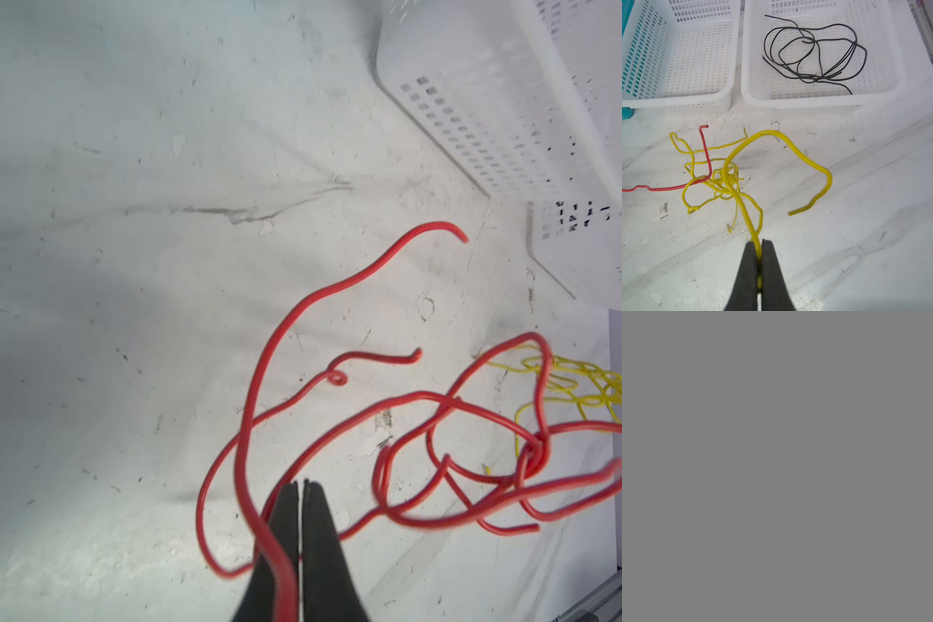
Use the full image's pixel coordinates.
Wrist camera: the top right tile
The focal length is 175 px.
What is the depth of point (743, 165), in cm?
37.2
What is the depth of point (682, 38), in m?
0.51
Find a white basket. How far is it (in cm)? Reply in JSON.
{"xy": [821, 101], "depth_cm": 27.8}
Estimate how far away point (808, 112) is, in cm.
38.7
